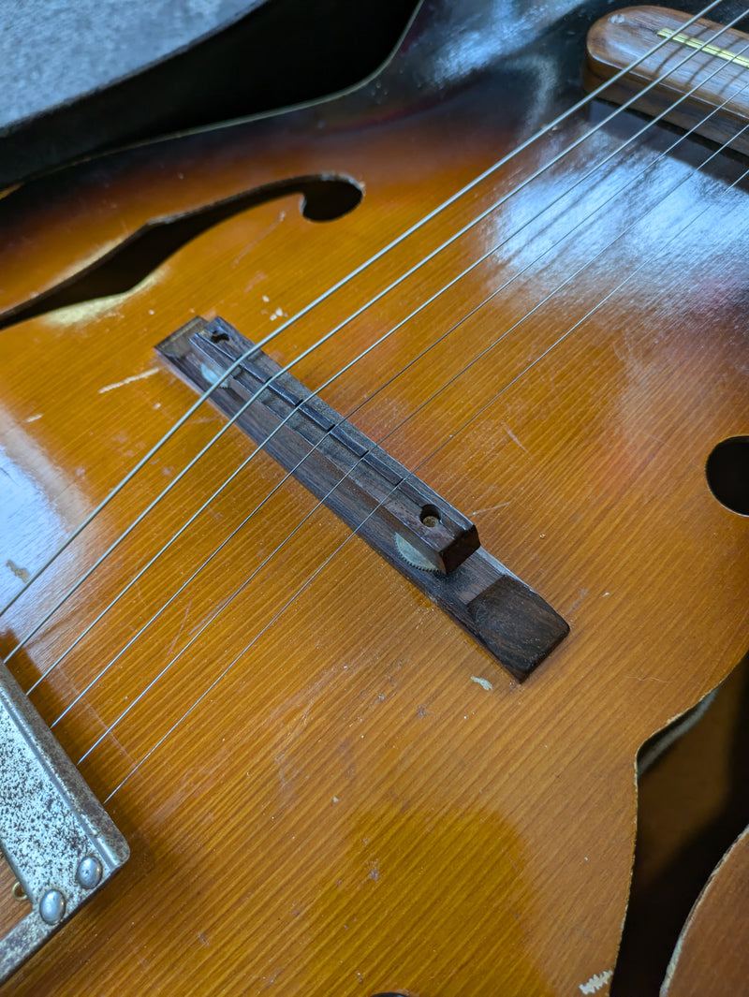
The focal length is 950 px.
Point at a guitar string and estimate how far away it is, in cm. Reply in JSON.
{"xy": [356, 464], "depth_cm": 26.3}
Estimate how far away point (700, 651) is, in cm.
26.0
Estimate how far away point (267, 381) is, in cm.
28.3
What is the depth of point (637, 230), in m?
0.331
